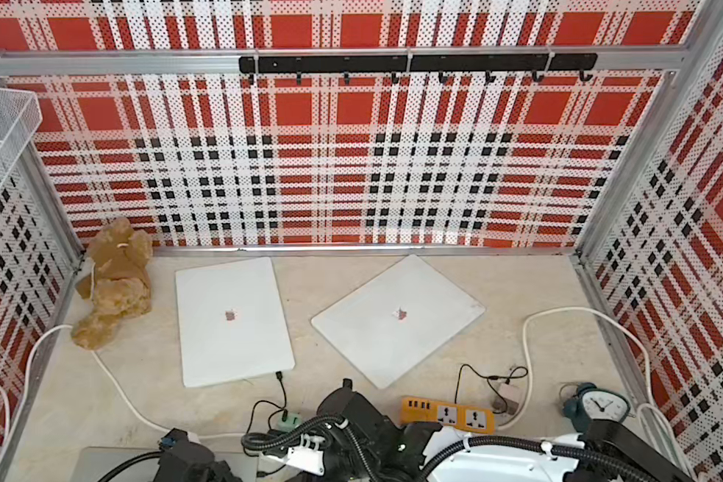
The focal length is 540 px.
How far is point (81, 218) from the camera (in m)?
1.203
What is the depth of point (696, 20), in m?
0.872
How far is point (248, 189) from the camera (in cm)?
116.1
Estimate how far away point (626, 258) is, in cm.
112.8
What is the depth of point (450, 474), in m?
0.580
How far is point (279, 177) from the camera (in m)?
1.142
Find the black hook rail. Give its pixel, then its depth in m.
(442, 65), 0.906 m
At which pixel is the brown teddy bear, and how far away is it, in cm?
(118, 285), 97.1 cm
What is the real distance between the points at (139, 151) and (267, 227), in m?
0.328
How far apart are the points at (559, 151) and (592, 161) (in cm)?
8.2
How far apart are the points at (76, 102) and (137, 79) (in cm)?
13.0
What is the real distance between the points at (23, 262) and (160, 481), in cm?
64.4
